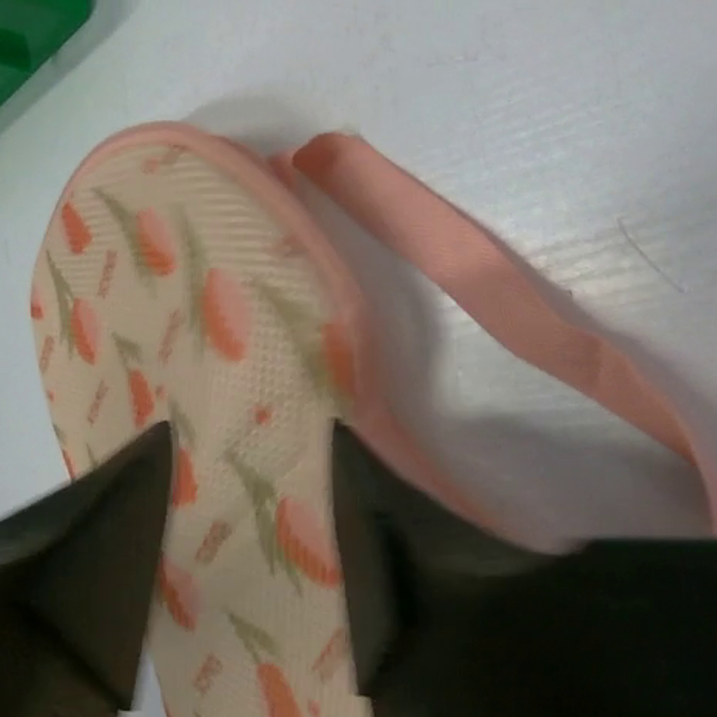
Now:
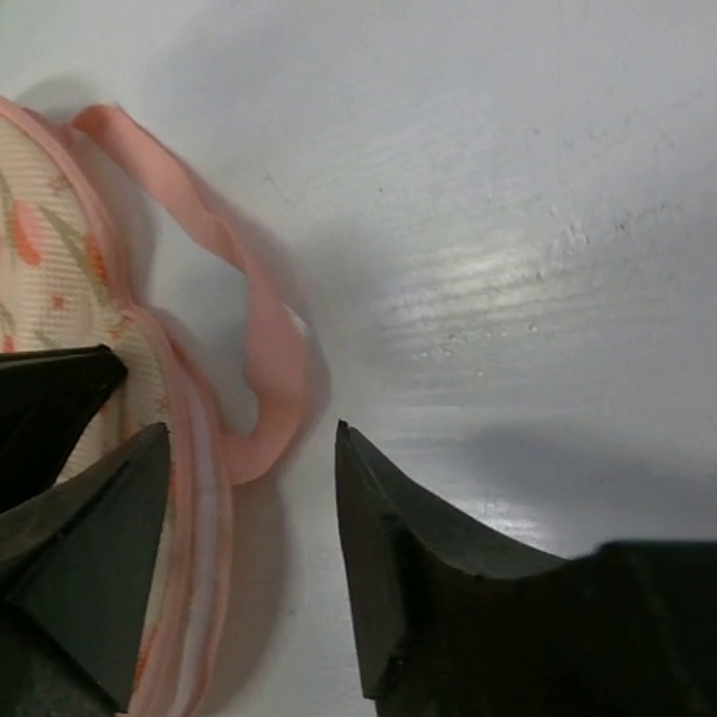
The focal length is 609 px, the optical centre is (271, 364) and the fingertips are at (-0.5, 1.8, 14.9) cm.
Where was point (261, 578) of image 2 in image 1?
out of view
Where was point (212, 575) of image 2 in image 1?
out of view
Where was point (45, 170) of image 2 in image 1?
[267, 229]
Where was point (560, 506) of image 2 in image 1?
out of view
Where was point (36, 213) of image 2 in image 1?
[245, 289]
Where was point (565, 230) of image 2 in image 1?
out of view
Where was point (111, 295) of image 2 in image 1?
[356, 410]
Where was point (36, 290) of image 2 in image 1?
[231, 394]
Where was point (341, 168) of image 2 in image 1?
out of view
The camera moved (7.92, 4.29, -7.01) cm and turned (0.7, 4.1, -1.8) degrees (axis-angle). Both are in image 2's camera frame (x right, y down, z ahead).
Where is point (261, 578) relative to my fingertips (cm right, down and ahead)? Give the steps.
Same point in image 1: out of view, so can't triangulate
Estimated depth ≈ 22.4 cm
Right of the camera = (x - centre x) * depth / focal length = (261 - 271) * 22.4 / 609 = -0.4 cm
Down from the camera = (y - centre y) * depth / focal length = (578 - 364) * 22.4 / 609 = 7.9 cm
Offset = (right, down, depth) - fingertips = (-0.4, 7.9, 22.4) - (-0.5, 1.8, 14.9) = (0.1, 6.1, 7.5) cm
If I closed now, would that point be between the fingertips? no
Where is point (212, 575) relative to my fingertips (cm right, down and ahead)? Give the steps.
Same point in image 1: out of view, so can't triangulate
Estimated depth ≈ 21.2 cm
Right of the camera = (x - centre x) * depth / focal length = (212 - 271) * 21.2 / 609 = -2.1 cm
Down from the camera = (y - centre y) * depth / focal length = (575 - 364) * 21.2 / 609 = 7.3 cm
Offset = (right, down, depth) - fingertips = (-2.1, 7.3, 21.2) - (-0.5, 1.8, 14.9) = (-1.6, 5.5, 6.3) cm
If I closed now, would that point be between the fingertips? no
